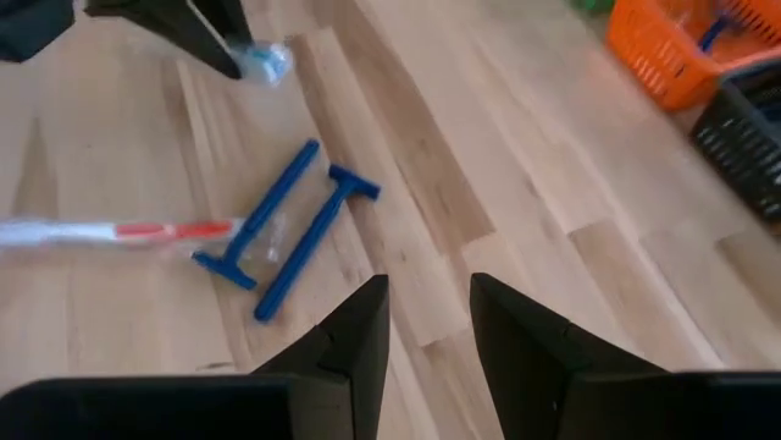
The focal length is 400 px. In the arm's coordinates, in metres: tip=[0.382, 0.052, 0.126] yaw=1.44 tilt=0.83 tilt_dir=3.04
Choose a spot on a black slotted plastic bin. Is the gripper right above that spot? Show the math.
Black slotted plastic bin: at (736, 133)
Spot straight below the gripper: (423, 356)
Error right in the image ≈ 0.216 m
Error up in the image ≈ 0.142 m
Image right, in the arm's axes = (cos(yaw), sin(yaw)) = (cos(1.44), sin(1.44)) = (0.130, 0.991)
Image up, in the arm's axes = (-sin(yaw), cos(yaw)) = (-0.991, 0.130)
Move = error right · image right + error up · image up = 0.216 · (0.130, 0.991) + 0.142 · (-0.991, 0.130) = (-0.113, 0.233) m
New position = tip + move = (0.382, 0.052) + (-0.113, 0.233) = (0.269, 0.285) m
Distance to move = √((-0.113)² + 0.233²) = 0.259 m
Lined up (within 0.02 m)? 0.259 ≥ 0.02, so no
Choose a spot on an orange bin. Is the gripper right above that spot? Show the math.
Orange bin: at (657, 29)
Spot straight below the gripper: (423, 356)
Error right in the image ≈ 0.177 m
Error up in the image ≈ 0.227 m
Image right, in the arm's axes = (cos(yaw), sin(yaw)) = (cos(1.44), sin(1.44)) = (0.130, 0.991)
Image up, in the arm's axes = (-sin(yaw), cos(yaw)) = (-0.991, 0.130)
Move = error right · image right + error up · image up = 0.177 · (0.130, 0.991) + 0.227 · (-0.991, 0.130) = (-0.202, 0.205) m
New position = tip + move = (0.382, 0.052) + (-0.202, 0.205) = (0.180, 0.257) m
Distance to move = √((-0.202)² + 0.205²) = 0.288 m
Lined up (within 0.02 m)? 0.288 ≥ 0.02, so no
